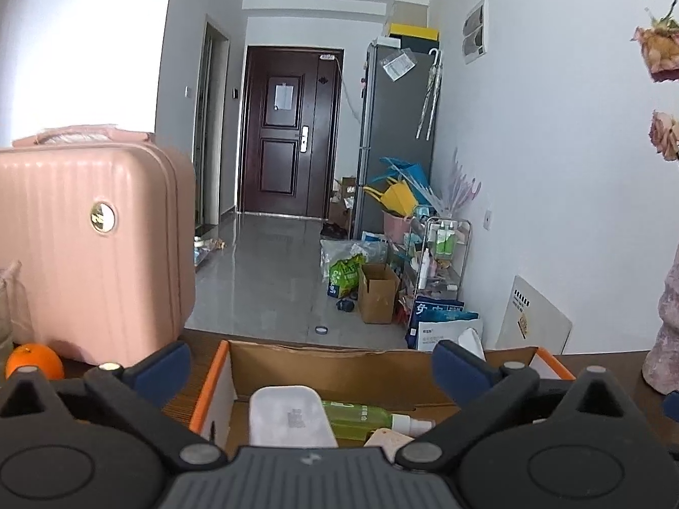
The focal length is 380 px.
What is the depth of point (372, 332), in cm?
212.9
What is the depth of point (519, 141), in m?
1.361
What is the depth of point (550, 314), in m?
1.041
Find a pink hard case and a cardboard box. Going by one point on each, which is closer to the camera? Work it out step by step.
Pink hard case: at (93, 208), depth ≈ 29.6 cm
Cardboard box: at (372, 314), depth ≈ 217.9 cm
Depths: 29.6 < 217.9
Closer to the camera: pink hard case
